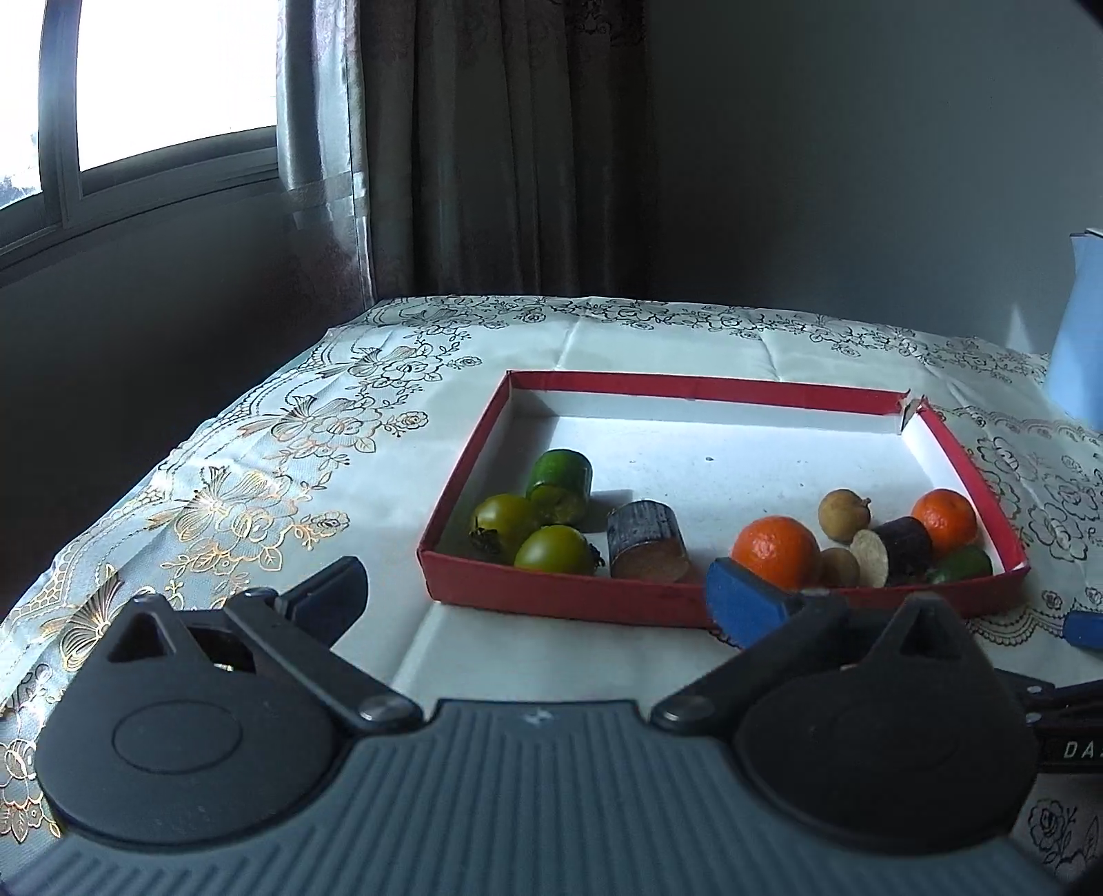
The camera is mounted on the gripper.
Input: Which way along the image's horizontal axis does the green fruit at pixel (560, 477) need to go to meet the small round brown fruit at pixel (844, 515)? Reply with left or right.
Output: right
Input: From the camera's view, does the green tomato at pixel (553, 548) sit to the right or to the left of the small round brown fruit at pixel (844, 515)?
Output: left
